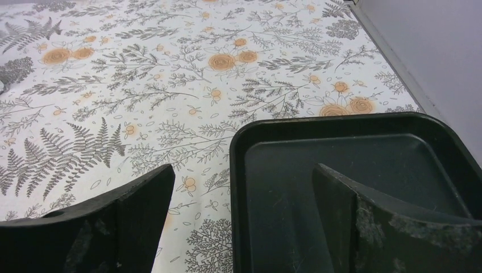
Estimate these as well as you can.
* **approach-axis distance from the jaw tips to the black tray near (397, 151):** 0.085 metres.
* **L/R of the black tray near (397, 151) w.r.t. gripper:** Right.
